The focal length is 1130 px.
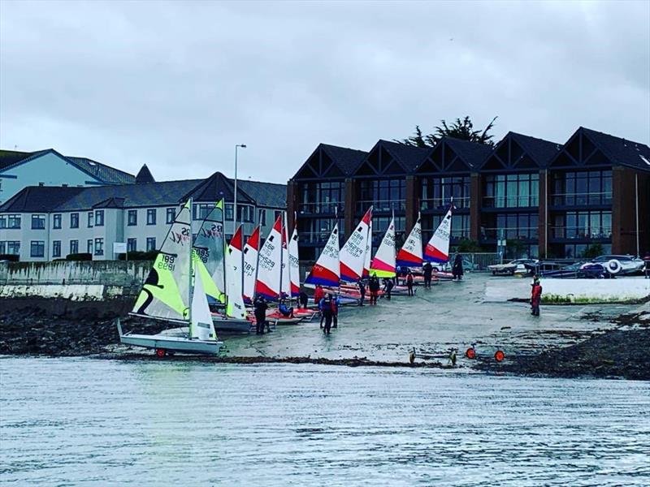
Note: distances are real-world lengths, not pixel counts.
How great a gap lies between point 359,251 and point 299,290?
686 cm

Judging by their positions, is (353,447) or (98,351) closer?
(353,447)

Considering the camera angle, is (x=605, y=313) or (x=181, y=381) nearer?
(x=181, y=381)

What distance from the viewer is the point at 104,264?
246ft

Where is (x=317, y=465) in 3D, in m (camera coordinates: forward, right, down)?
(23.30, -0.16, 4.60)

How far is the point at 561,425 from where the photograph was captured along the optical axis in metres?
27.4

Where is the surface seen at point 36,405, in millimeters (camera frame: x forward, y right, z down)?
(31906, -8164, 4594)

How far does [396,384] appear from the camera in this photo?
114 ft

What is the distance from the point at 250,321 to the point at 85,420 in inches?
800

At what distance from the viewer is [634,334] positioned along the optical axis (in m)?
43.7

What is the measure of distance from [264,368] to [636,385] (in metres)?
12.6

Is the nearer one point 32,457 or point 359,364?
point 32,457

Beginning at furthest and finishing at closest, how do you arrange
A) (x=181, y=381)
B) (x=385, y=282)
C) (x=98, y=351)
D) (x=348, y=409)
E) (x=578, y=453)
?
(x=385, y=282) → (x=98, y=351) → (x=181, y=381) → (x=348, y=409) → (x=578, y=453)

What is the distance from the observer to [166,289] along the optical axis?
4388 cm

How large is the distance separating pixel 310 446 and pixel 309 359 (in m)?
15.4

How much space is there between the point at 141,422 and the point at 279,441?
4.90 meters

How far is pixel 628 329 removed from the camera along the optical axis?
45094 millimetres

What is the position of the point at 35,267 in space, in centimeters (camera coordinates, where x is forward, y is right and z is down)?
(7938, -2042, 169)

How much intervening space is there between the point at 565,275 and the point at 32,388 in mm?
38807

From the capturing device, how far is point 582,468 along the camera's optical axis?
2300cm

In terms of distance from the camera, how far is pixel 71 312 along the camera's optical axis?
73312 millimetres

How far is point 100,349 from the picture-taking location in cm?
4875

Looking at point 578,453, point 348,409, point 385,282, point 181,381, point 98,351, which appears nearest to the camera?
point 578,453
